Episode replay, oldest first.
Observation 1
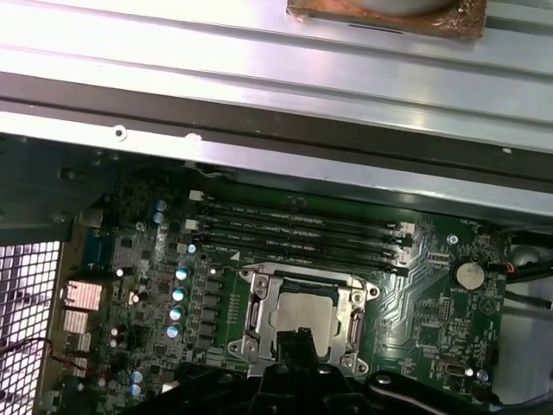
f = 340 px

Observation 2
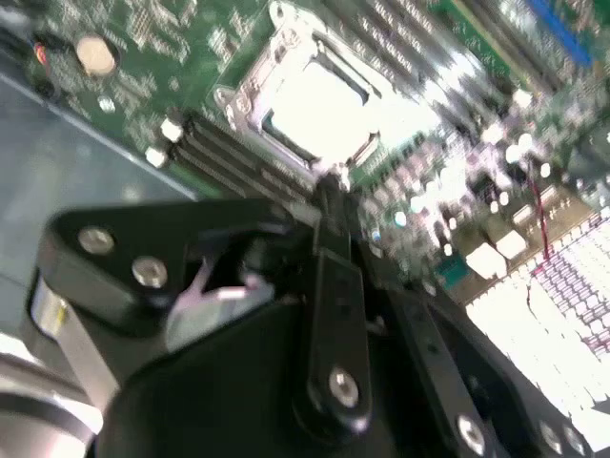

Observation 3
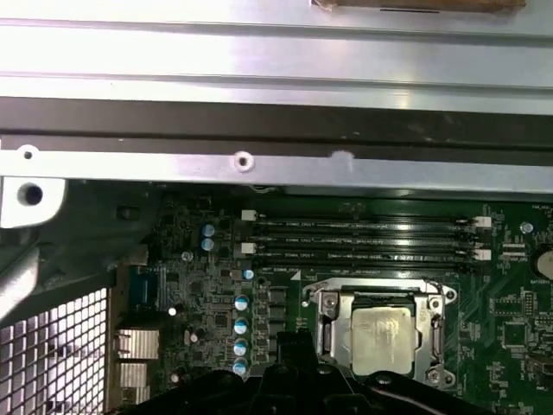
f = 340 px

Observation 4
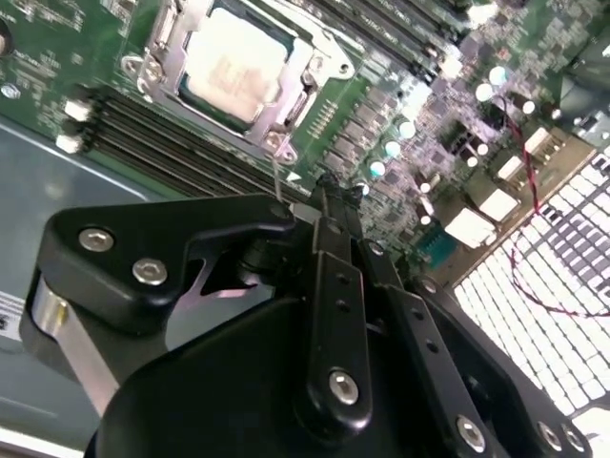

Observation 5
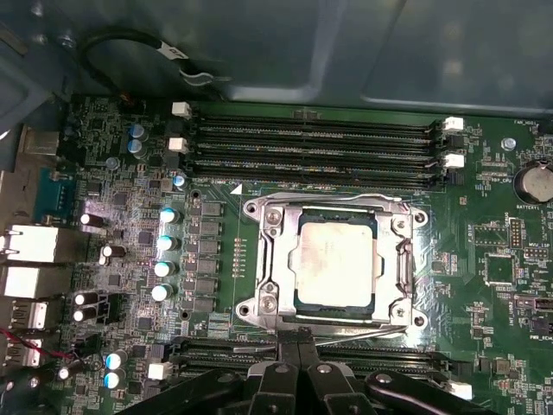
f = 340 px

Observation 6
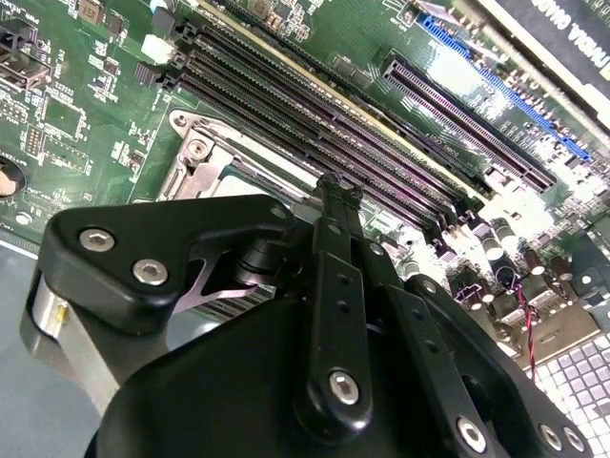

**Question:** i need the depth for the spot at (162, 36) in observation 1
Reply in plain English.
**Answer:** The spot at (162, 36) in observation 1 sits about 27.8 cm away.

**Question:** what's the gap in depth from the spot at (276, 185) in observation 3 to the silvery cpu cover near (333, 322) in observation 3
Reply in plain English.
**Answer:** Close to 14.0 cm.

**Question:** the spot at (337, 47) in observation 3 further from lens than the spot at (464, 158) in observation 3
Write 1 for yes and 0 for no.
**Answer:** 1

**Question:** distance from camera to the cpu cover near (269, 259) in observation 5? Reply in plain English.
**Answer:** Approximately 18.4 cm.

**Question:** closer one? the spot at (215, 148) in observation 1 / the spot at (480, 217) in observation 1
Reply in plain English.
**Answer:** Going with the spot at (215, 148) in observation 1.

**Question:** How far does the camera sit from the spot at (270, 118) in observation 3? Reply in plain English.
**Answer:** About 7.8 cm.

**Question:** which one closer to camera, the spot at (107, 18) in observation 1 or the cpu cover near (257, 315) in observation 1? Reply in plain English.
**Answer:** The cpu cover near (257, 315) in observation 1 is in front.

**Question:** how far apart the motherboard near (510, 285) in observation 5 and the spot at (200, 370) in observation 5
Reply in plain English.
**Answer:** Roughly 17.3 cm in a straight line.

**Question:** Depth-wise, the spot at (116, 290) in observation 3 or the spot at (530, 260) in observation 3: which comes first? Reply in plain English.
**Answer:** The spot at (116, 290) in observation 3, I think.

